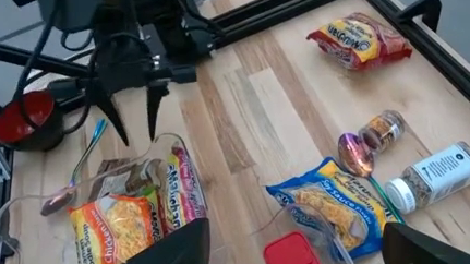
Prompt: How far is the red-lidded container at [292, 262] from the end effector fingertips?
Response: About 25.2 cm

